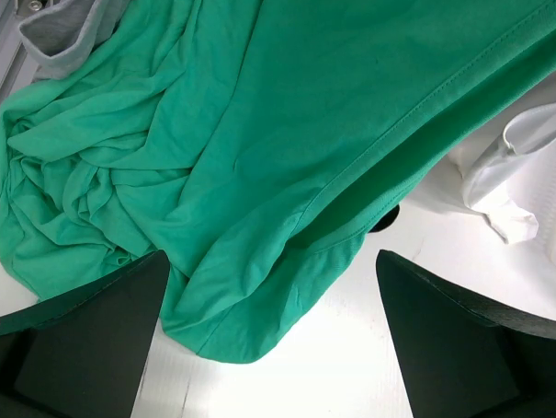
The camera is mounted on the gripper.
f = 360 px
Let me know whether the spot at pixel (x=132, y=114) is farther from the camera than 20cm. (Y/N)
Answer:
Y.
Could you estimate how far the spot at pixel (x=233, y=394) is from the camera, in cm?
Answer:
About 34.3cm.
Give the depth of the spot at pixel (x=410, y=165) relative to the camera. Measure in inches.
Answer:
About 7.5in.
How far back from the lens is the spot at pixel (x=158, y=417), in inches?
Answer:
About 12.6in.
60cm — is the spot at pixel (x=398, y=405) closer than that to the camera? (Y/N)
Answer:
Y.
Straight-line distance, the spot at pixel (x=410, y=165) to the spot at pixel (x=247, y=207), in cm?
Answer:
About 16.2cm.
